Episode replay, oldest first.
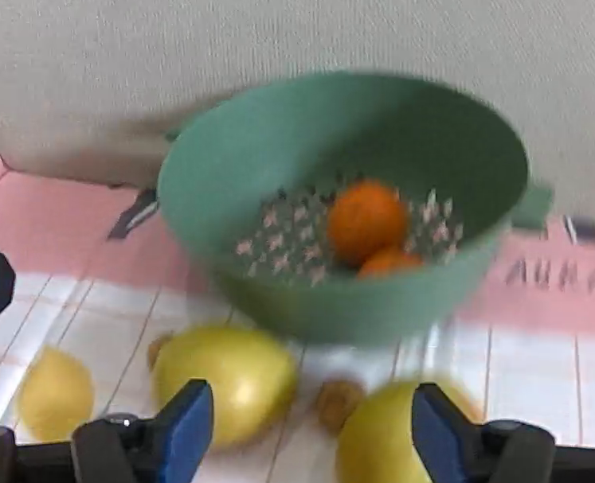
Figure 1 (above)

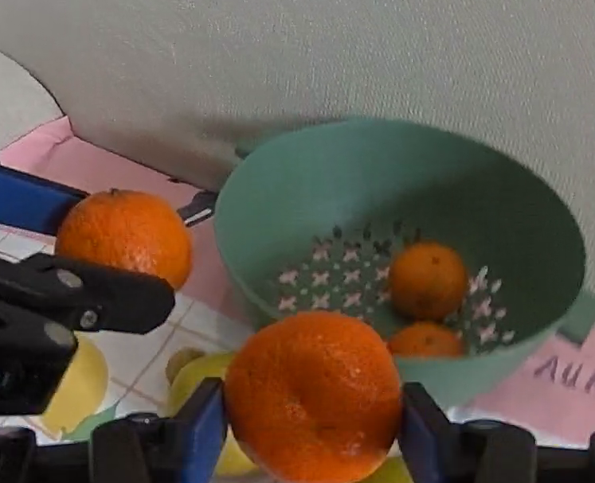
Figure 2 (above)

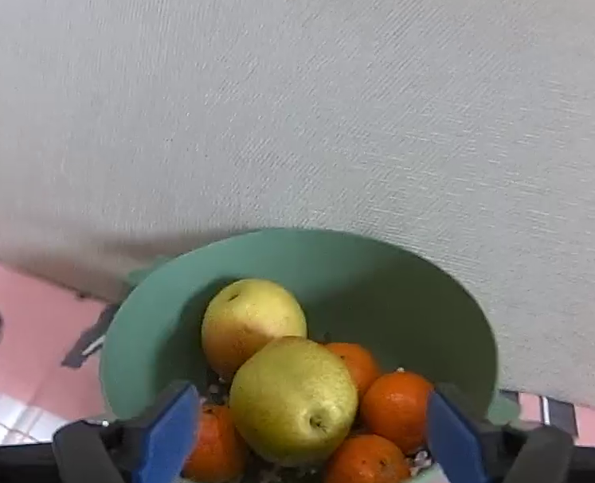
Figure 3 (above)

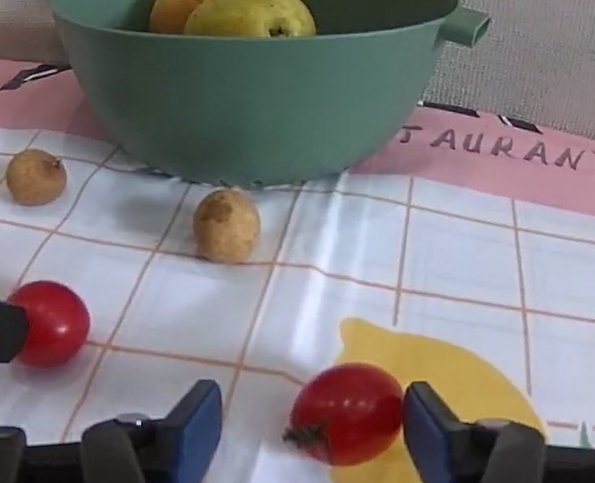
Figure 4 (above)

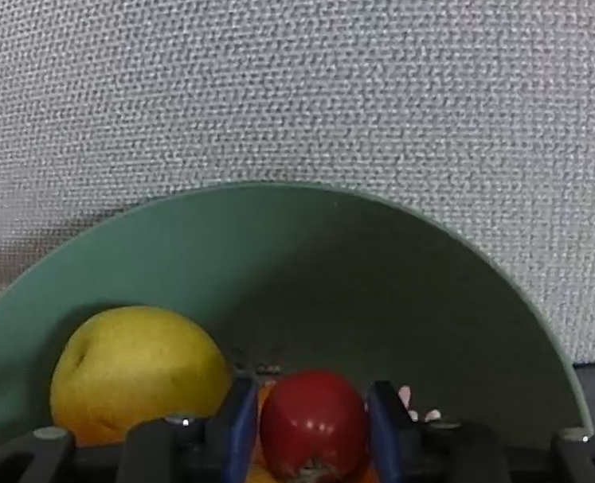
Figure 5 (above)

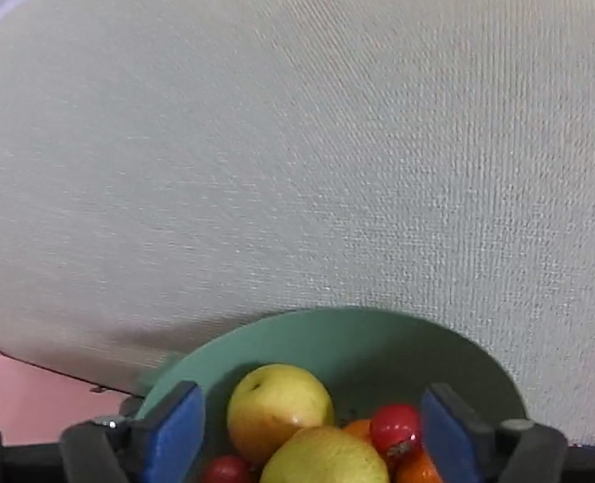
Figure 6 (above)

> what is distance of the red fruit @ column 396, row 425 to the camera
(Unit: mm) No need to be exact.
296 mm
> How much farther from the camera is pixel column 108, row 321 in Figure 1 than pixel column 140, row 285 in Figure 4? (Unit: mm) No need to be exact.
125 mm
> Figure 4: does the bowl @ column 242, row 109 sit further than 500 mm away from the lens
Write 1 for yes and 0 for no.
0
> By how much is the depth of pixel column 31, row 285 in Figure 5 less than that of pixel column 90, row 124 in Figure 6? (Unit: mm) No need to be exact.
192 mm
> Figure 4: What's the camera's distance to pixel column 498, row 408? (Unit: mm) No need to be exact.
181 mm
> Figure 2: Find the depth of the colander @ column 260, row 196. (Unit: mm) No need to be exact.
349 mm
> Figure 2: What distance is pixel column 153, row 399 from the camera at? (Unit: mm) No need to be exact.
308 mm
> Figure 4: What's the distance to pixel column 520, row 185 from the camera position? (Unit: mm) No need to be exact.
273 mm
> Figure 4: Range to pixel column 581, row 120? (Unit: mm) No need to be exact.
348 mm
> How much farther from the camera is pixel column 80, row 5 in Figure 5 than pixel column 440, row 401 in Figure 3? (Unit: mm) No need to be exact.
41 mm
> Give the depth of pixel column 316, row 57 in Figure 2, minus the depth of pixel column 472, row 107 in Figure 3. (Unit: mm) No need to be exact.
74 mm
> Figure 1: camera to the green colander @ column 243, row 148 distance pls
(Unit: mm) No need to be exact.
374 mm
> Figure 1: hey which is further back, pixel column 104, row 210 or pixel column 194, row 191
pixel column 104, row 210
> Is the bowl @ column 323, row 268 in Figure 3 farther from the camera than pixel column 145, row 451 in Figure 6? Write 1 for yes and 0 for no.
1
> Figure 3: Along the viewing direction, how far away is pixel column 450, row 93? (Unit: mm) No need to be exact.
318 mm
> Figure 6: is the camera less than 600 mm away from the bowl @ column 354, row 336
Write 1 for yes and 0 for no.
1
